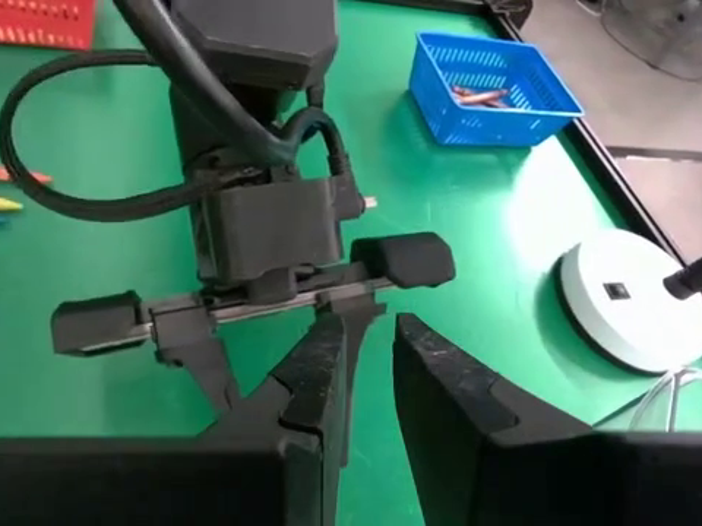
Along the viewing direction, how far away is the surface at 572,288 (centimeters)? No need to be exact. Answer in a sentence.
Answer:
From the lens, the surface at 572,288 is about 39 cm away.
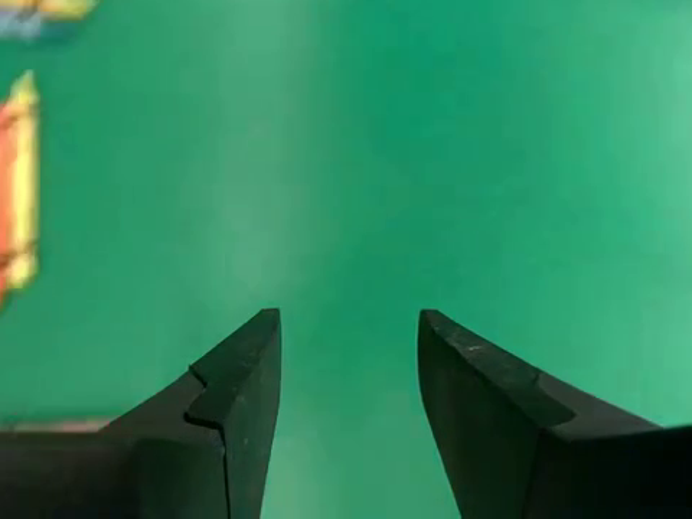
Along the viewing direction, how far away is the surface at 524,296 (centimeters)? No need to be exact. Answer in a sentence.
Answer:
From the lens, the surface at 524,296 is about 21 cm away.
